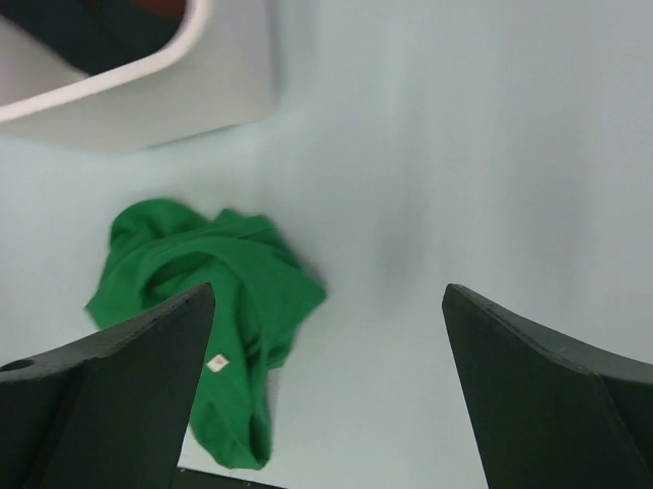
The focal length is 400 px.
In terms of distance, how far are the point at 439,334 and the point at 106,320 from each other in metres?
0.342

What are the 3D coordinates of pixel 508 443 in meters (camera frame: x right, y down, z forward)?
(0.043, 0.048, 0.096)

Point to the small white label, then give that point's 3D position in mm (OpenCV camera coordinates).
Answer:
(215,363), at (-98, 99, 338)

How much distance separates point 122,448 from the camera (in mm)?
85

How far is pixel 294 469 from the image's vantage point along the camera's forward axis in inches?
15.16

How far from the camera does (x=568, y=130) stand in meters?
0.329

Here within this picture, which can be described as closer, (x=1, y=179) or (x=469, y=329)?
(x=469, y=329)

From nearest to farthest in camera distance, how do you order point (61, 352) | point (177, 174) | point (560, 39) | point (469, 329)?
point (61, 352) < point (469, 329) < point (560, 39) < point (177, 174)

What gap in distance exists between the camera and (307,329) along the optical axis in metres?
0.387

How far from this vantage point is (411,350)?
1.175 feet

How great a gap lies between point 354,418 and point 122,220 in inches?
12.76

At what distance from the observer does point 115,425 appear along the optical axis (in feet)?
0.270

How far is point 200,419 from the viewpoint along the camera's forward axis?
14.02 inches

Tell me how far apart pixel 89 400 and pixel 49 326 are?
0.515m

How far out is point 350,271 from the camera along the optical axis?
377 mm

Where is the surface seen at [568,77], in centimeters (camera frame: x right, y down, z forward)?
(20.0, -14.2, 33.1)

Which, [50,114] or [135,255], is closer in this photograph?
[50,114]

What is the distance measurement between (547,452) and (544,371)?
0.016 metres
